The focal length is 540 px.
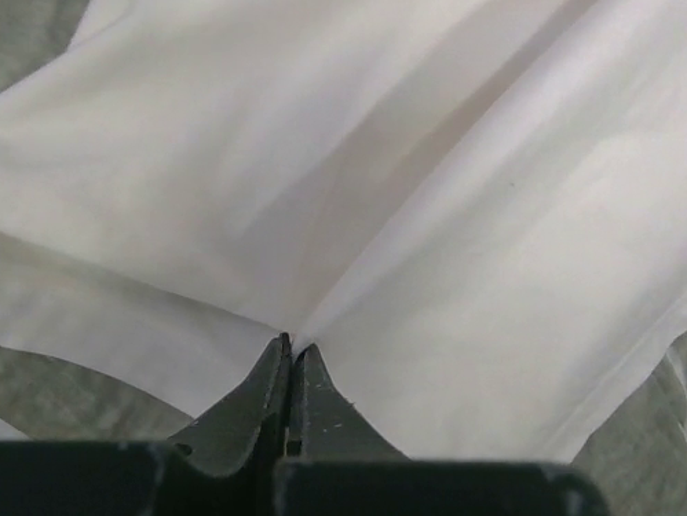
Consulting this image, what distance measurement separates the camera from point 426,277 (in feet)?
0.629

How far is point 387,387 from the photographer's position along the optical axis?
199 mm

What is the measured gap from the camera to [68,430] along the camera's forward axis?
0.625 feet

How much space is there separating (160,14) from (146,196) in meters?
0.056

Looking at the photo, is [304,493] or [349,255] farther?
[349,255]

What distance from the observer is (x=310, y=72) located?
18.1 centimetres

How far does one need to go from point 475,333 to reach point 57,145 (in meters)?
0.156

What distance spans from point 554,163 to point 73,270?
169 millimetres

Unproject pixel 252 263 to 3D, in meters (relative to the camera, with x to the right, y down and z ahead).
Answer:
(-0.032, 0.002, 0.186)

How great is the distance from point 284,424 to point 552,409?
0.151 m

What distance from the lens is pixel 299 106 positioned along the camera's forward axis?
0.181 meters

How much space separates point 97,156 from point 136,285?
0.146 feet

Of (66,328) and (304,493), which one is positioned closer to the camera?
(304,493)

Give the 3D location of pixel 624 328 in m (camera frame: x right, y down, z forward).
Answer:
(0.107, 0.027, 0.207)

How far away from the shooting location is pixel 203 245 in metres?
0.182

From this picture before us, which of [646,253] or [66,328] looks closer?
[66,328]

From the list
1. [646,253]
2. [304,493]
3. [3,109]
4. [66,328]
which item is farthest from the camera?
[646,253]

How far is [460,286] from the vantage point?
19.7cm

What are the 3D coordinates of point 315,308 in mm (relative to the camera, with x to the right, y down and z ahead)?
(-10, 18, 190)

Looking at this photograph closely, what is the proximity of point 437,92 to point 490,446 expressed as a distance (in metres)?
0.133

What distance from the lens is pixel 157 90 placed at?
17.3cm

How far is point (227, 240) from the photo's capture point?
0.183m

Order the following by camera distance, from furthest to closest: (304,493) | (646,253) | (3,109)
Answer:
(646,253), (3,109), (304,493)
